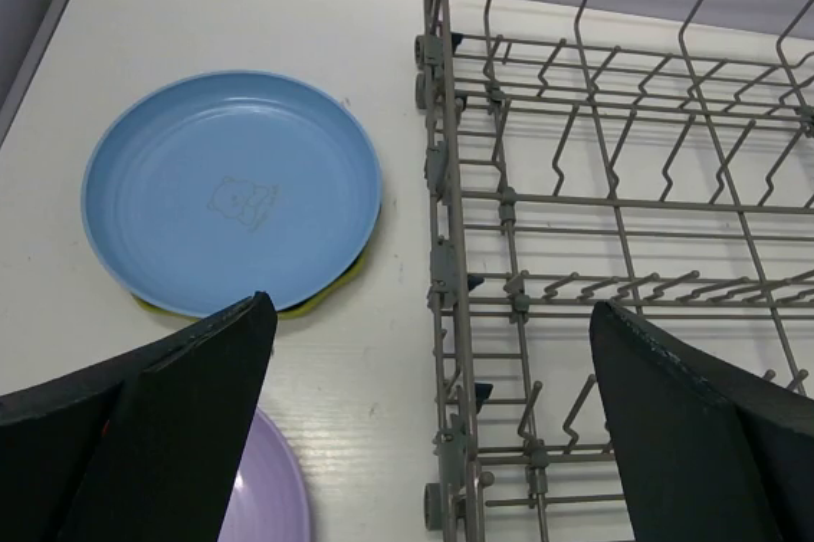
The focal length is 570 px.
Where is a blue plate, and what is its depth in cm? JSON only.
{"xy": [232, 187], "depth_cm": 42.3}
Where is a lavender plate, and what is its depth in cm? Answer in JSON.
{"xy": [263, 539], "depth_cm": 32.9}
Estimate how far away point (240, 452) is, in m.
0.130
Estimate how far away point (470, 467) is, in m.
0.251
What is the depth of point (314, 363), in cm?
38.2
